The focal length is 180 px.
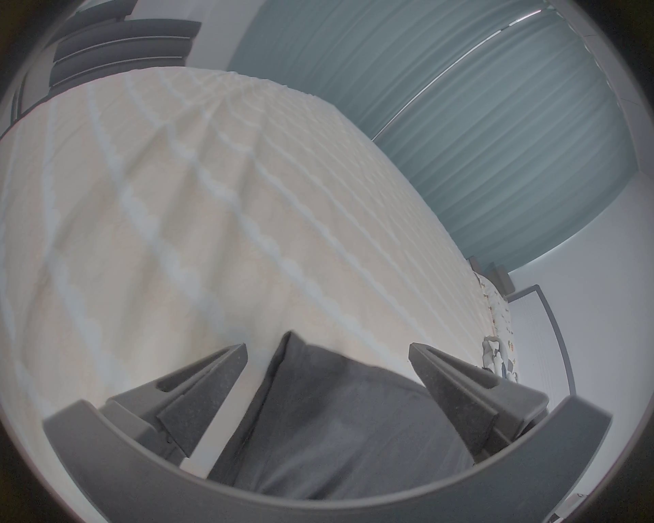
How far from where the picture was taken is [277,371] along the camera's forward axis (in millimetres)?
112

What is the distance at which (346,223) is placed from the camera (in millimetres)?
262

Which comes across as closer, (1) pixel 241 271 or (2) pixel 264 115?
(1) pixel 241 271

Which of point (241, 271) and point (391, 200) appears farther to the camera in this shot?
point (391, 200)

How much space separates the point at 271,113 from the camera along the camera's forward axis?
12.09 inches

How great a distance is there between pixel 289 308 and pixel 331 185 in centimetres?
22.8

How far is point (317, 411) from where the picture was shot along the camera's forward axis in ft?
0.363

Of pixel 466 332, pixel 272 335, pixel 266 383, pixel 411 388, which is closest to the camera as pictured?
pixel 266 383

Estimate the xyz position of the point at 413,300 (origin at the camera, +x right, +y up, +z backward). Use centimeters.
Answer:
(15.2, -6.8, -28.5)

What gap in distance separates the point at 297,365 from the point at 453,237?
5.140 ft

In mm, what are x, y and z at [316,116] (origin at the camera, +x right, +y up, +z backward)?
(-31, 485, -487)

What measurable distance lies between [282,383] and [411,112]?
4.734ft

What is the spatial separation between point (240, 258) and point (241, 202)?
0.063m

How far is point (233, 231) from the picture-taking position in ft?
0.471

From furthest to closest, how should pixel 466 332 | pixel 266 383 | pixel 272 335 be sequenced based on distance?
pixel 466 332 > pixel 272 335 > pixel 266 383

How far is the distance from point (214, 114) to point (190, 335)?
0.300 metres

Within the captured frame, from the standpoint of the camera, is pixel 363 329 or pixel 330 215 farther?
pixel 330 215

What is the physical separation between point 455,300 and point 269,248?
551 millimetres

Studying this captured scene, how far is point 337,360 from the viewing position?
0.144m

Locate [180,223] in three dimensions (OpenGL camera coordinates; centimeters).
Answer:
(-11.7, 3.0, -11.6)

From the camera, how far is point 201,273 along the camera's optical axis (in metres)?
0.113

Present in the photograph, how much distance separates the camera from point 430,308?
0.316 m

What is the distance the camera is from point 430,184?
109.8 cm
